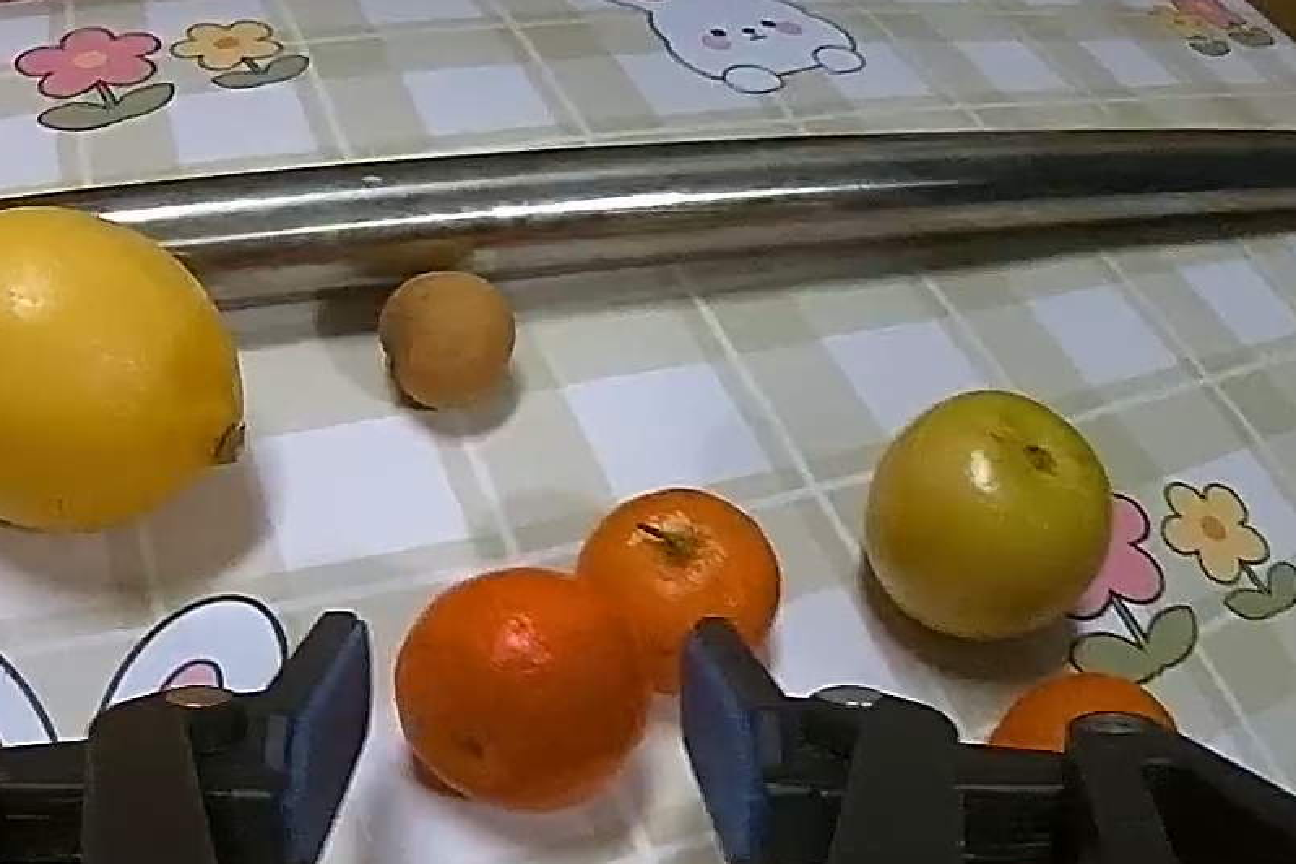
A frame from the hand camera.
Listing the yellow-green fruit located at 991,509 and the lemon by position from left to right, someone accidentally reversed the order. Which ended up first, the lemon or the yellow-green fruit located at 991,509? the yellow-green fruit
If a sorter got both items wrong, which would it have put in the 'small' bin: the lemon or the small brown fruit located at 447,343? the lemon
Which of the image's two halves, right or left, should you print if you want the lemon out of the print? right
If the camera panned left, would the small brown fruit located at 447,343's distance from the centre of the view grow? no
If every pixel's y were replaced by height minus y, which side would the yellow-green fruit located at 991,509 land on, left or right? right
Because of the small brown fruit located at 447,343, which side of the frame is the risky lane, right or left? left
